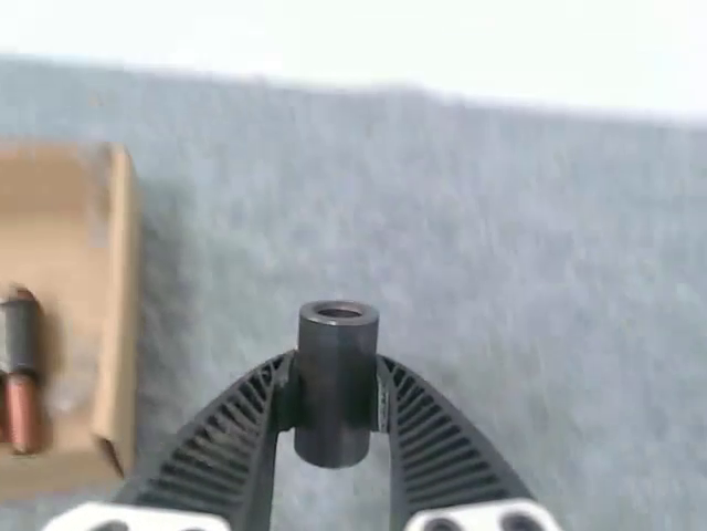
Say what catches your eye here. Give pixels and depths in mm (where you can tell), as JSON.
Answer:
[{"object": "black sleeve", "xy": [337, 366], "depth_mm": 117}, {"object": "box", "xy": [105, 311]}]

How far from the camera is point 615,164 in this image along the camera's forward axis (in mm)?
435

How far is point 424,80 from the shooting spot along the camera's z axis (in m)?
0.450

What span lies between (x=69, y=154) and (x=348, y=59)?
0.263m

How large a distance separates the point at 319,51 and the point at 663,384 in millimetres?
371

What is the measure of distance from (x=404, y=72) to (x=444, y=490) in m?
0.427

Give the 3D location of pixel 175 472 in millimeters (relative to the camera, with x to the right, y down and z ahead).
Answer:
(-32, 35, 84)

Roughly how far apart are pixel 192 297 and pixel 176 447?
0.197 m

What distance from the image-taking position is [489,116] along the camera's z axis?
43.7 cm

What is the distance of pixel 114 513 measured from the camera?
7.1cm

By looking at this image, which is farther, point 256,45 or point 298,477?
point 256,45

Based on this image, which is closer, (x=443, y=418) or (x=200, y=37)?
(x=443, y=418)

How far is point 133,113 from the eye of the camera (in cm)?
36.4

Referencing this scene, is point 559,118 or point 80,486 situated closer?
point 80,486

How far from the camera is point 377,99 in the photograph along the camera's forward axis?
425 millimetres

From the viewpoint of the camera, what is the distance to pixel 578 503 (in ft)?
0.812

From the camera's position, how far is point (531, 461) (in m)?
0.256

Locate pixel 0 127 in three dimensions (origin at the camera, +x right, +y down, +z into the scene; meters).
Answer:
(-0.248, -0.094, 0.338)
